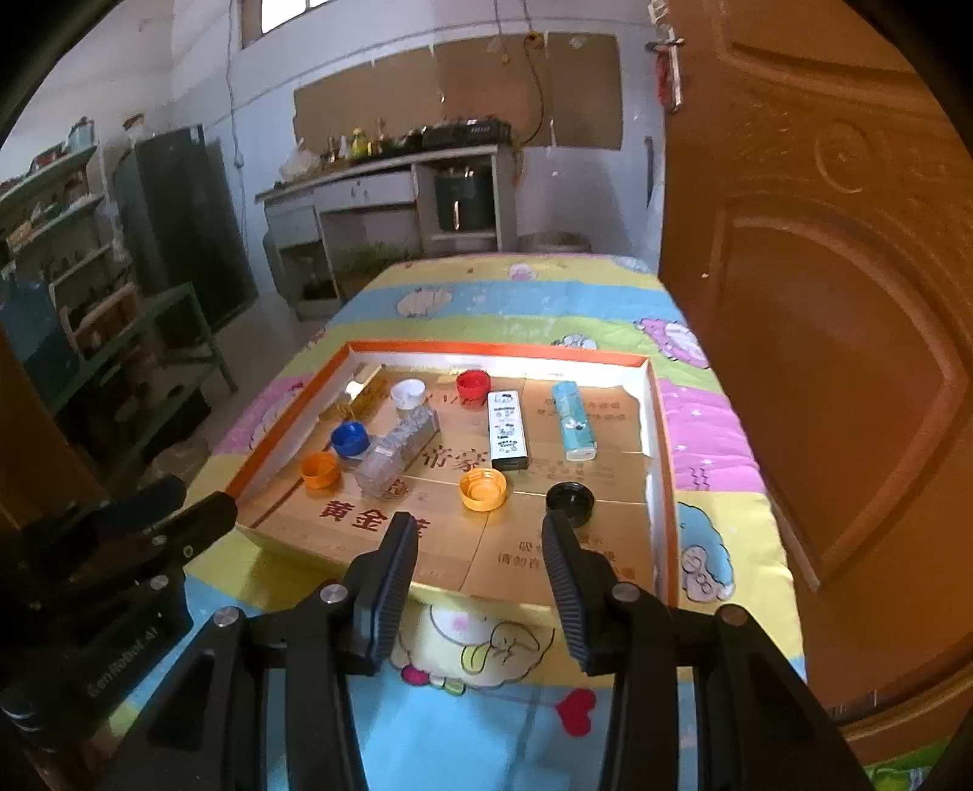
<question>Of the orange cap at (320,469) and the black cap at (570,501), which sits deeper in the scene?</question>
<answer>The orange cap.</answer>
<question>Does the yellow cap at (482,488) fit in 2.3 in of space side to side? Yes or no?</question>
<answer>Yes.</answer>
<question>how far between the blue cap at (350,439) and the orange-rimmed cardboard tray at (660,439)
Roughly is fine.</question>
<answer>Around 9 in.</answer>
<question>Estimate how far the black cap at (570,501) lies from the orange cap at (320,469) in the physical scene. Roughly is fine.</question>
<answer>Around 7 in.</answer>
